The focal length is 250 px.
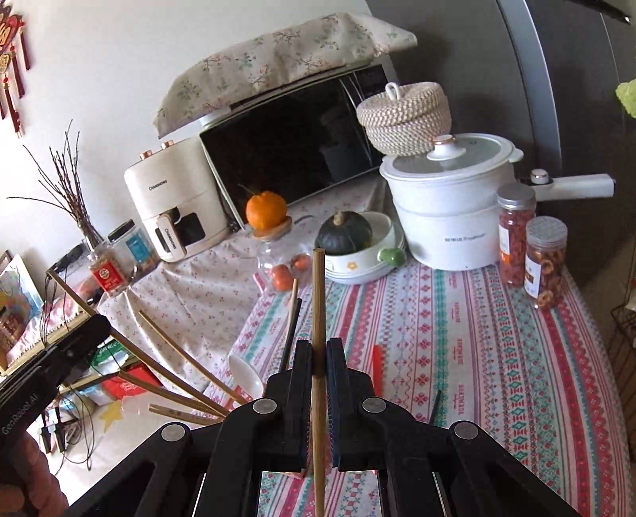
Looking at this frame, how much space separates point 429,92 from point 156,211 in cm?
67.1

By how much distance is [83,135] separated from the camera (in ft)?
2.337

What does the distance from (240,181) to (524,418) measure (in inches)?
26.49

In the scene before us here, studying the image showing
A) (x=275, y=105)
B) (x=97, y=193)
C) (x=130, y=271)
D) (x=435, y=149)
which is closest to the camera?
(x=435, y=149)

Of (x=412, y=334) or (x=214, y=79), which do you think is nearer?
(x=412, y=334)

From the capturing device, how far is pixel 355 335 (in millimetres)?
445

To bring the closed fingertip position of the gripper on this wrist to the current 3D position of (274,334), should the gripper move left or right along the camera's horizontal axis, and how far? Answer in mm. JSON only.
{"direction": "left", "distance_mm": 81}

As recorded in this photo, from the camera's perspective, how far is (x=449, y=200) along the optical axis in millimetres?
382

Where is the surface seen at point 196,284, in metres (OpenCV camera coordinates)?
(-0.340, 0.046, 0.763)

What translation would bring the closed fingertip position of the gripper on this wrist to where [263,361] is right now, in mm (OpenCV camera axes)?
(-94, 119, 335)

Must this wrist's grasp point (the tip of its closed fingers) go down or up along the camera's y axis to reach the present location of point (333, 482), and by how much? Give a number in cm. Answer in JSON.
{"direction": "down", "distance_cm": 20.2}

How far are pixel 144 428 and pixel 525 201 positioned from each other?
1225mm

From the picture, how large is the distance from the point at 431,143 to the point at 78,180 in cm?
109.0

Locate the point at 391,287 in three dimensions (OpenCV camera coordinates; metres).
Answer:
(0.125, 0.035, 0.504)

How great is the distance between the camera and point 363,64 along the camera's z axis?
561 mm

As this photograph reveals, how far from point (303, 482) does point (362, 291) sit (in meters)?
0.338

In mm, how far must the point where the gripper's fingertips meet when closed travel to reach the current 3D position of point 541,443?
279

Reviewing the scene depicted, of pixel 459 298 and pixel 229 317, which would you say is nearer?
pixel 459 298

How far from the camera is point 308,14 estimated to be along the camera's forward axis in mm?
713

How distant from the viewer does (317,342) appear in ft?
0.403

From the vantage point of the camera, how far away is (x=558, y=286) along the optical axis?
304 millimetres

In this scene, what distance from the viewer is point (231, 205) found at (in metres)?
0.650

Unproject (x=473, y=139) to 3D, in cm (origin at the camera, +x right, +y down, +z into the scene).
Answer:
(28.3, -23.5, 45.0)

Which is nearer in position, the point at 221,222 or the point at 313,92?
the point at 313,92

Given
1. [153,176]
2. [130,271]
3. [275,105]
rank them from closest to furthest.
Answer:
[275,105], [153,176], [130,271]

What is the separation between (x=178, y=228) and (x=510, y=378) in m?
0.757

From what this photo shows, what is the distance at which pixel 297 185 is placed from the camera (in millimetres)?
673
